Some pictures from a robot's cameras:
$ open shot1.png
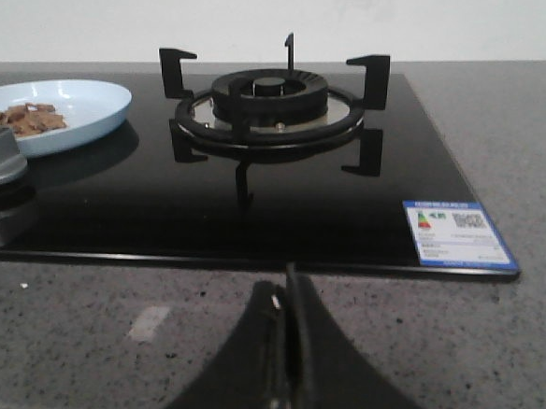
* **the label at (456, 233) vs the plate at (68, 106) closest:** The label.
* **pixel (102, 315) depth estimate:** 217 mm.
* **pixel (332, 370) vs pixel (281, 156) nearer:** Pixel (332, 370).
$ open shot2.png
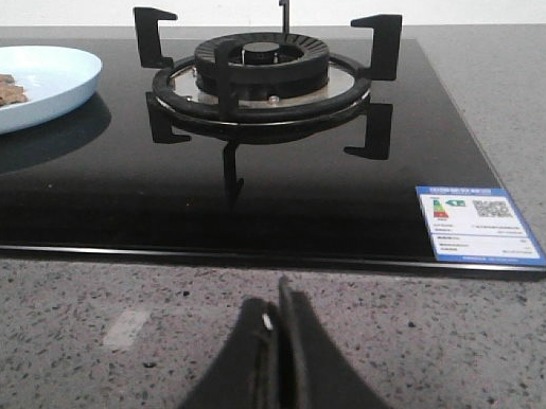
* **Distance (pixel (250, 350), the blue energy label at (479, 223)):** 193 mm.
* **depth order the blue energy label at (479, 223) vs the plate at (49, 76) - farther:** The plate.
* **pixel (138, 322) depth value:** 209 mm.
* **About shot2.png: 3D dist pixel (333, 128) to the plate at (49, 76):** 269 mm.
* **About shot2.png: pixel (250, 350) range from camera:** 89 mm.
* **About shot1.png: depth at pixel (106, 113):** 446 mm.
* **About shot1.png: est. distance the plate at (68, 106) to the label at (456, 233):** 394 mm.
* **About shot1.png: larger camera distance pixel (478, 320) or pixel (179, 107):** Pixel (179, 107).
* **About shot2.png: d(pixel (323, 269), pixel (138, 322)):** 82 mm.
